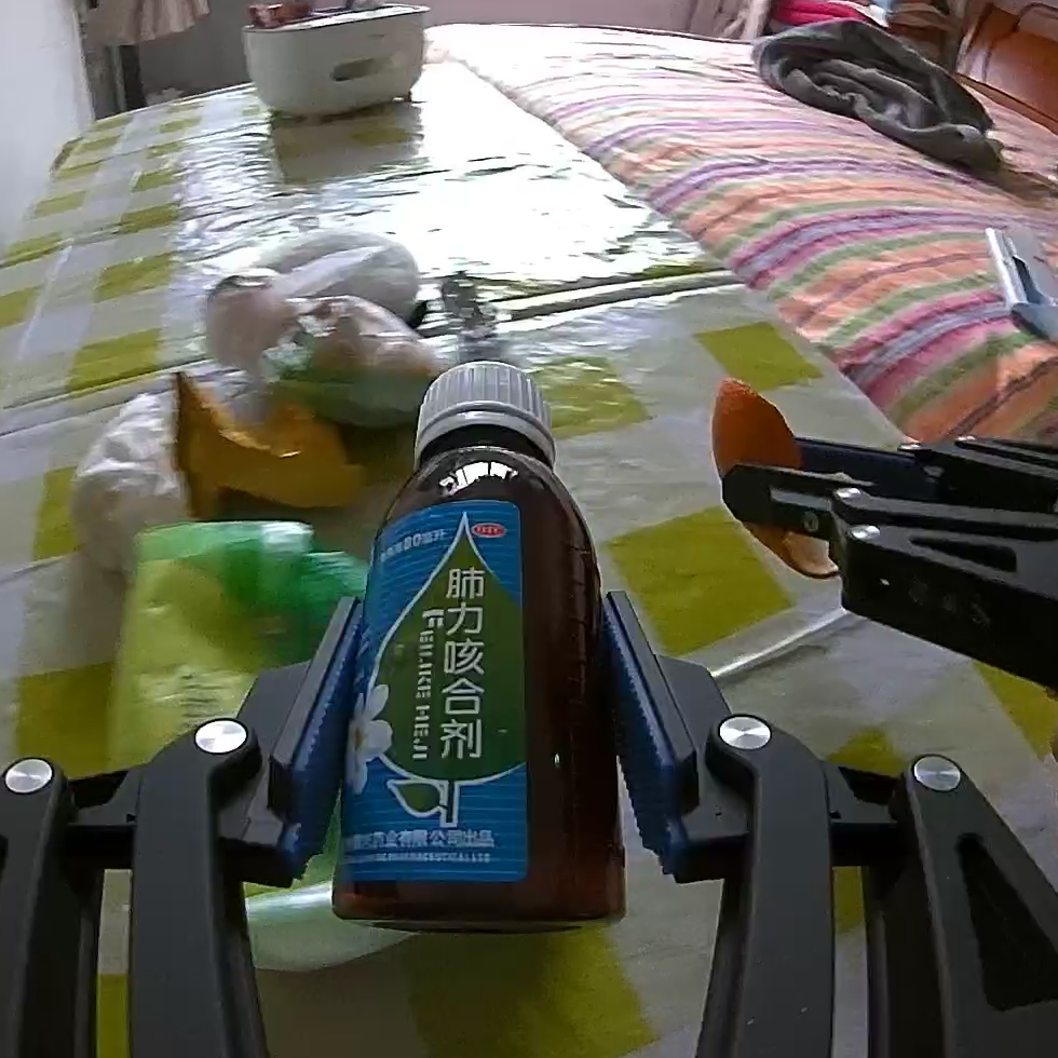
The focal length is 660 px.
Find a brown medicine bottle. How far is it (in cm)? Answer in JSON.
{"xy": [479, 812], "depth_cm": 7.4}
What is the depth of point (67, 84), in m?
1.061
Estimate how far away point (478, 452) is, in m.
0.114
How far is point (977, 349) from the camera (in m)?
0.343
